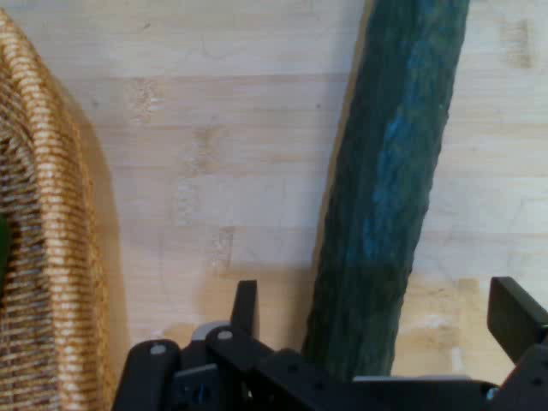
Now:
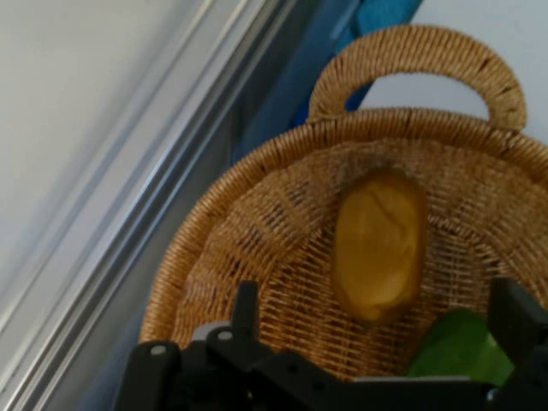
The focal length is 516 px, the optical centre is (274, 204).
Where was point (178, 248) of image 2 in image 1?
out of view
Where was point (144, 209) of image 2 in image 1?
out of view
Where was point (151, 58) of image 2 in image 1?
out of view
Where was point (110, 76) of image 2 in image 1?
out of view
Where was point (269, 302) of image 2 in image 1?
out of view
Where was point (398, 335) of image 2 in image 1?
out of view
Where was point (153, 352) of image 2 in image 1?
on the gripper
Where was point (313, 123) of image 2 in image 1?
out of view
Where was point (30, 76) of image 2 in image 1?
out of view
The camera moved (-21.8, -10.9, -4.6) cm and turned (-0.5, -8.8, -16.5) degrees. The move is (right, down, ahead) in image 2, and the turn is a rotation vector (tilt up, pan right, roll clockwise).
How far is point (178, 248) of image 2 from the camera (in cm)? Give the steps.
Match in image 1: out of view, so can't triangulate
Depth ≈ 29.6 cm
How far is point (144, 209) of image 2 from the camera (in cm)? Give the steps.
Match in image 1: out of view, so can't triangulate
Depth ≈ 44.3 cm
